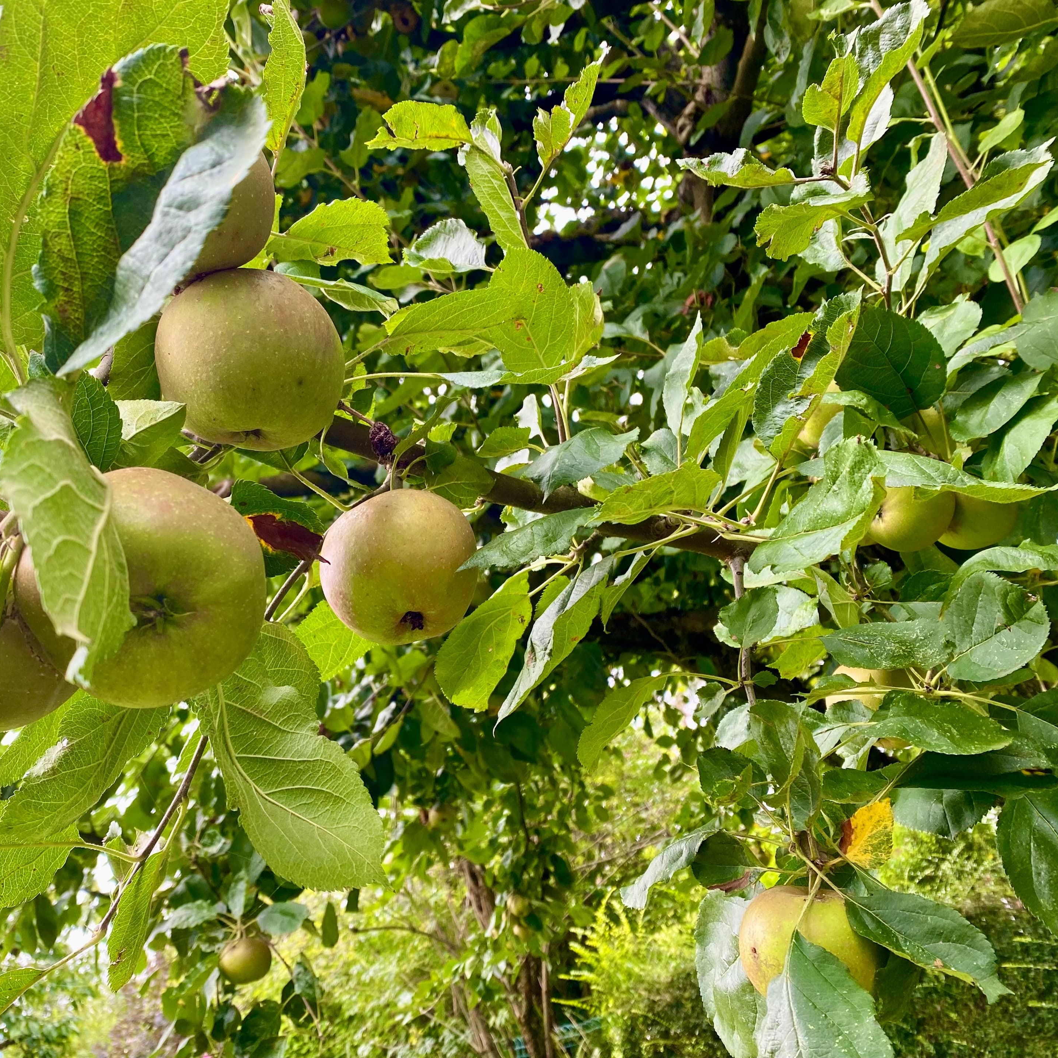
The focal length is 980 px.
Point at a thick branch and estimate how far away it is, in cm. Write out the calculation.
Location: (554, 501)
Edge pixels: (326, 433), (749, 552)
Size in the image = √((749 − 326)² + (552 − 433)²) = 439 px
True size ≈ 20.0 cm
Depth = focal length × true size ÷ size in the image = 980 × 20.0 ÷ 439 = 44.6 cm
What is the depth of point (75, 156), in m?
0.250
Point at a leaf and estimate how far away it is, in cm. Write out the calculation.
Location: (67, 526)
Edge pixels: (27, 385), (103, 656)
Size in the image = √((103 − 27)² + (656 − 385)²) = 281 px
True size ≈ 6.0 cm
Depth = focal length × true size ÷ size in the image = 980 × 6.0 ÷ 281 = 20.9 cm
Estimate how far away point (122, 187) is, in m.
0.261
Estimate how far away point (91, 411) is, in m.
0.279
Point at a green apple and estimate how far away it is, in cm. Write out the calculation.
Location: (169, 591)
Edge pixels: (139, 707), (198, 487)
Size in the image = √((198 − 139)² + (707 − 487)²) = 228 px
True size ≈ 6.4 cm
Depth = focal length × true size ÷ size in the image = 980 × 6.4 ÷ 228 = 27.5 cm
